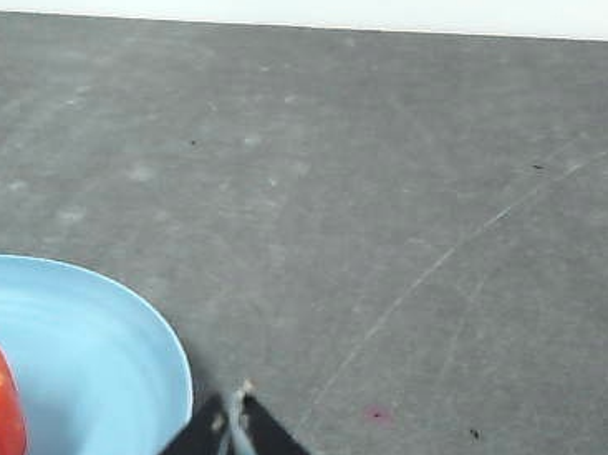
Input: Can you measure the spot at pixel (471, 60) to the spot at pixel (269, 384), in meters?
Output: ~0.448 meters
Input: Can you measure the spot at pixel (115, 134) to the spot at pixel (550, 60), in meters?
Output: ~0.387 meters
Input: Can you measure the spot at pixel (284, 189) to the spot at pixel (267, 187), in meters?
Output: ~0.010 meters
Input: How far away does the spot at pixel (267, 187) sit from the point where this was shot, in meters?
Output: ~0.456 meters
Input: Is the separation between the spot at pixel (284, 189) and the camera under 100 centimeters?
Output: yep
